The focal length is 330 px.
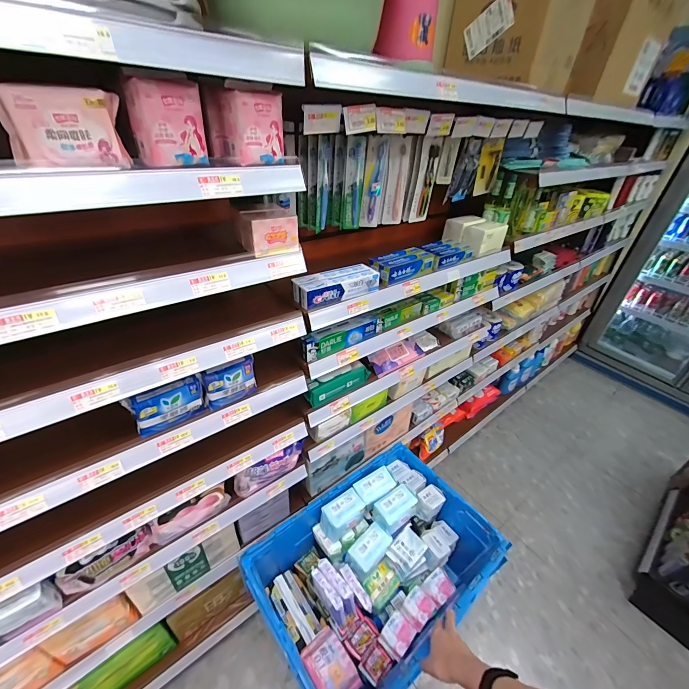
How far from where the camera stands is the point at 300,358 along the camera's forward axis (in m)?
0.875

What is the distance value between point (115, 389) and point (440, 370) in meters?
1.191

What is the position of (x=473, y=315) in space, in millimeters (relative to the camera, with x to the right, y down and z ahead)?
(547, -124, 1425)

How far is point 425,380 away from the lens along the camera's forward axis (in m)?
1.349

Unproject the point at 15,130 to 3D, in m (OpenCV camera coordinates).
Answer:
(-0.374, -0.243, 0.380)

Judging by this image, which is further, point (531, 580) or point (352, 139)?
point (531, 580)

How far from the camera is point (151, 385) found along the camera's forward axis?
0.589 meters

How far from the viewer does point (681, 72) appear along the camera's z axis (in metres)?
1.827

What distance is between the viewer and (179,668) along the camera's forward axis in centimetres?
118.5

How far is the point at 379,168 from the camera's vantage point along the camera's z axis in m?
0.837

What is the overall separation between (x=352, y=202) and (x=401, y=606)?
1062 millimetres

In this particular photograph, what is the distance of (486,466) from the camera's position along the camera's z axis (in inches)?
76.46

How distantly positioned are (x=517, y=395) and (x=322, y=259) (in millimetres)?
1876

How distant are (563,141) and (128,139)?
1410mm

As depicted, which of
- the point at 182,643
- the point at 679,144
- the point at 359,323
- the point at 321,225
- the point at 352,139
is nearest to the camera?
the point at 352,139

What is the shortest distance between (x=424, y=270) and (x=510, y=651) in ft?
4.910

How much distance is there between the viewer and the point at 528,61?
2.774 ft

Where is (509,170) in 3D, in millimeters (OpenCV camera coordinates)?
(569, -599, 1154)

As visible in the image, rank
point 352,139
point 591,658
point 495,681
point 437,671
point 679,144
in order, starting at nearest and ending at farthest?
point 495,681
point 437,671
point 352,139
point 591,658
point 679,144

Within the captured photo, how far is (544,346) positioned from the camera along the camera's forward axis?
2181mm

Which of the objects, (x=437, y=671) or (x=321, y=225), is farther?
(x=321, y=225)

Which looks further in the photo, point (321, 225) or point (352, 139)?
point (321, 225)

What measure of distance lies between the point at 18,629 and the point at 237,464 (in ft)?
1.732
